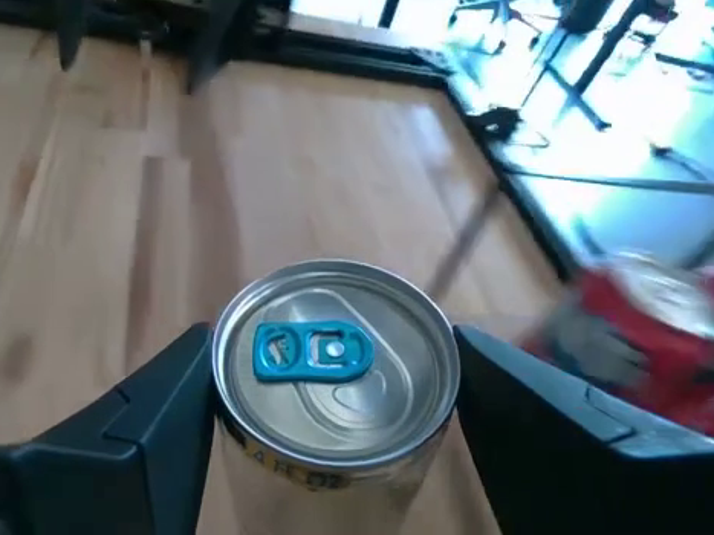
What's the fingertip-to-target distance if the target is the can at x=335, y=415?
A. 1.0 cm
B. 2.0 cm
B. 2.0 cm

